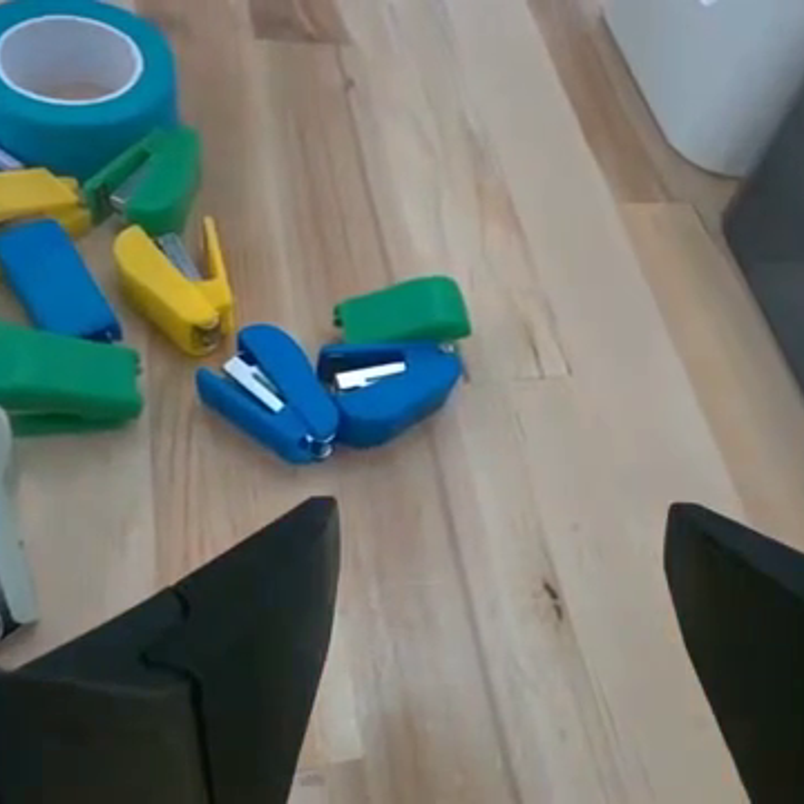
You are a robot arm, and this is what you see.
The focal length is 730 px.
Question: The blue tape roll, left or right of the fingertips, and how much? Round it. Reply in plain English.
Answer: The side offset from the fingertips to the blue tape roll works out to 0.13 m to the left.

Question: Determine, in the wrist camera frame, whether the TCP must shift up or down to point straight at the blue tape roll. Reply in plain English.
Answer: To aim directly at the blue tape roll, the end effector must shift, in its own camera frame, up.

